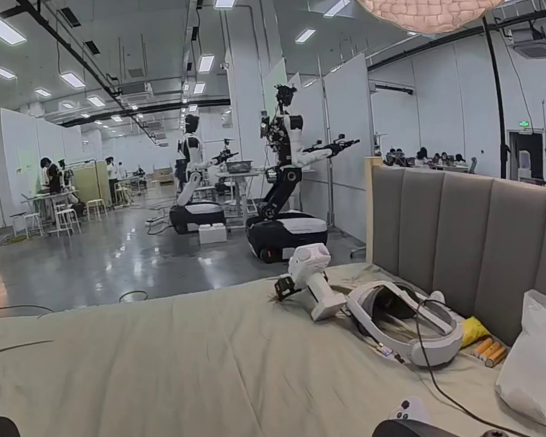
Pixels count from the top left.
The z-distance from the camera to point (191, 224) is 12 feet.
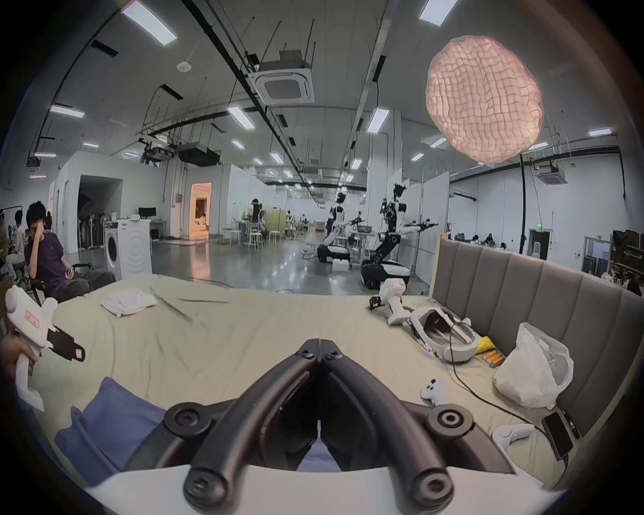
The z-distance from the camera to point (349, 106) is 16 feet.
